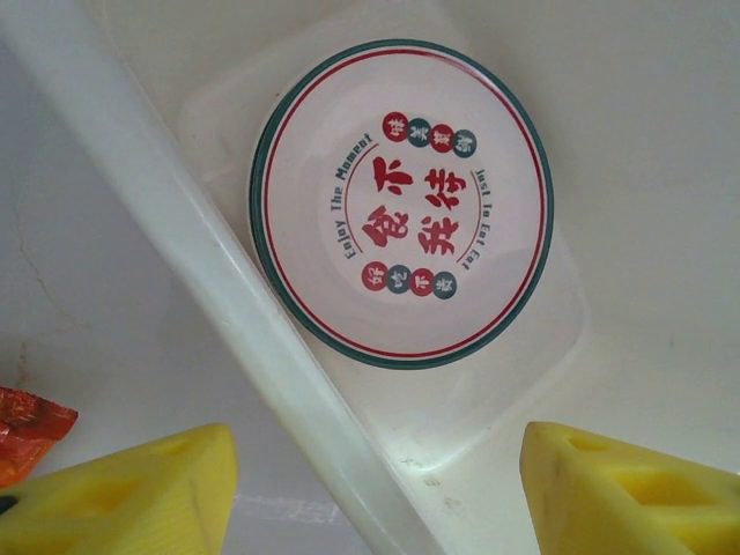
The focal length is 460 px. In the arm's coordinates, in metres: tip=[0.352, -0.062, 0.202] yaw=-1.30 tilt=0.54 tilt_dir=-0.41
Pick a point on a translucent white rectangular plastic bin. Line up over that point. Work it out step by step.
Translucent white rectangular plastic bin: at (622, 346)
Going straight down, the gripper lands at: (364, 430)
Error right in the picture ≈ 0.240 m
Error up in the picture ≈ -0.025 m (measured parallel to the ground, though from here the point appears above the landing spot)
Picture right, in the arm's axes = (cos(yaw), sin(yaw)) = (cos(-1.30), sin(-1.30)) = (0.267, -0.964)
Picture up, in the arm's axes = (-sin(yaw), cos(yaw)) = (0.964, 0.267)
Move = error right × picture right + error up × picture up = 0.240 × (0.267, -0.964) + (-0.025) × (0.964, 0.267) = (0.040, -0.238) m
Goal = tip + move = (0.352, -0.062) + (0.040, -0.238) = (0.392, -0.300) m
Distance to move = √(0.040² + (-0.238)²) = 0.241 m
Lined up before moving (within 0.02 m)? 0.241 ≥ 0.02, so no
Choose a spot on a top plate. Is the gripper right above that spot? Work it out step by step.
Top plate: at (401, 191)
Going straight down, the gripper lands at: (364, 430)
Error right in the picture ≈ 0.072 m
Error up in the picture ≈ 0.077 m
Picture right, in the arm's axes = (cos(yaw), sin(yaw)) = (cos(-1.30), sin(-1.30)) = (0.267, -0.964)
Picture up, in the arm's axes = (-sin(yaw), cos(yaw)) = (0.964, 0.267)
Move = error right × picture right + error up × picture up = 0.072 × (0.267, -0.964) + 0.077 × (0.964, 0.267) = (0.093, -0.049) m
Goal = tip + move = (0.352, -0.062) + (0.093, -0.049) = (0.445, -0.111) m
Distance to move = √(0.093² + (-0.049)²) = 0.105 m
Lined up (within 0.02 m)? 0.105 ≥ 0.02, so no
